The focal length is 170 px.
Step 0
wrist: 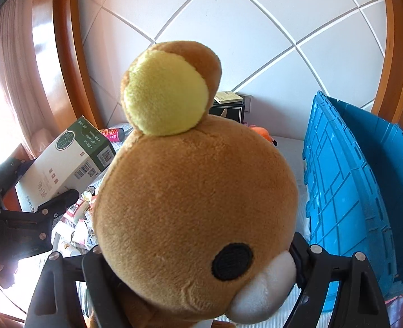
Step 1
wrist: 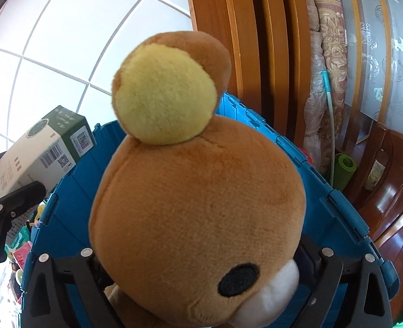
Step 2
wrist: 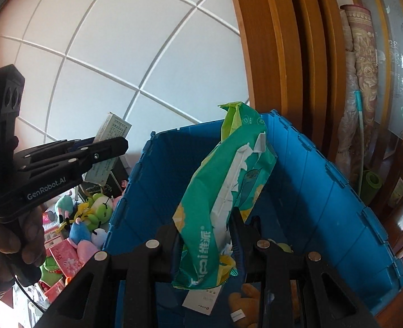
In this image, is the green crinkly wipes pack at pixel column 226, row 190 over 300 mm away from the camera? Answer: No.
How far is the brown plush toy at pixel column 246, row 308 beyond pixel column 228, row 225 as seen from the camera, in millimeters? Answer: About 141 mm.
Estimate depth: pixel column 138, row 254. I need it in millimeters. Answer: About 71 mm.
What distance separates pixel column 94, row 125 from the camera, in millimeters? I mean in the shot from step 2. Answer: About 691 mm.
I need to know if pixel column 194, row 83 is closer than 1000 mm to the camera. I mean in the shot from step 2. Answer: Yes.
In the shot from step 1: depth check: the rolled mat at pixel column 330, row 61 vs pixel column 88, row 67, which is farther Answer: The rolled mat at pixel column 330, row 61.
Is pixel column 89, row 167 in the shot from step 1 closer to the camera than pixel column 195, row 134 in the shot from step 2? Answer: Yes.
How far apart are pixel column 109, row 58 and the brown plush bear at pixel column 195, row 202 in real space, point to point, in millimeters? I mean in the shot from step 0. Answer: About 1031 mm.
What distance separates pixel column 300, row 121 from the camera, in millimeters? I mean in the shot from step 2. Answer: About 637 mm.
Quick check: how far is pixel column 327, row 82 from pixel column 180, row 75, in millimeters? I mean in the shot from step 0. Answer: About 808 mm.
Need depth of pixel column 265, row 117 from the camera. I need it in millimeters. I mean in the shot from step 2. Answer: About 528 mm.
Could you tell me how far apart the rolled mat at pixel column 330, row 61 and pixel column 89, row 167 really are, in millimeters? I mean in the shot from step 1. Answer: About 1079 mm.
